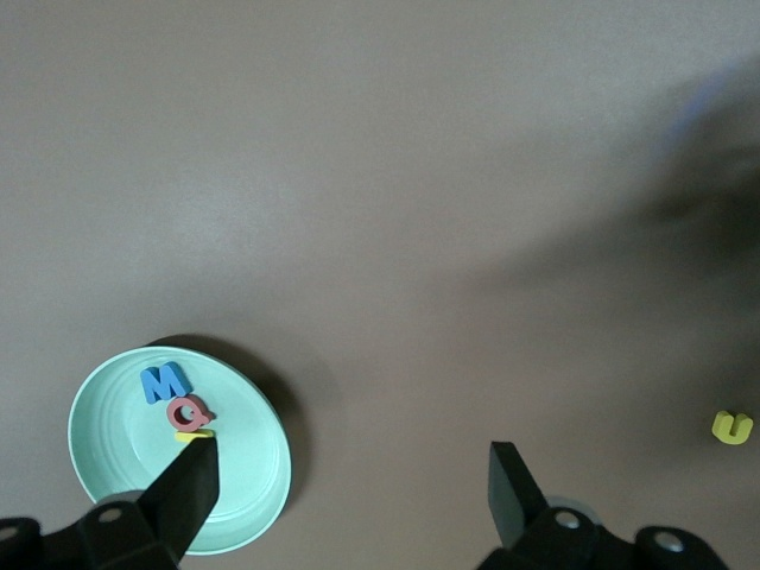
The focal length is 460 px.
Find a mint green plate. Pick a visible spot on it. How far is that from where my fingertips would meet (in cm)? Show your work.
Where the fingertips would meet: pixel (354, 464), depth ≈ 16.4 cm
Mint green plate: pixel (122, 444), depth ≈ 41.7 cm
Forward = object depth - fingertip depth = 41.7 - 16.4 = 25.3 cm
Right of the fingertips ≈ -22.8 cm
Down from the fingertips ≈ 7.9 cm
Total distance = √(forward² + right² + down²) = √(25.3² + (-22.8)² + 7.9²) = 35.0 cm
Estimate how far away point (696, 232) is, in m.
0.33
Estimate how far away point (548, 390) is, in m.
0.37
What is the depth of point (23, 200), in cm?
37.7
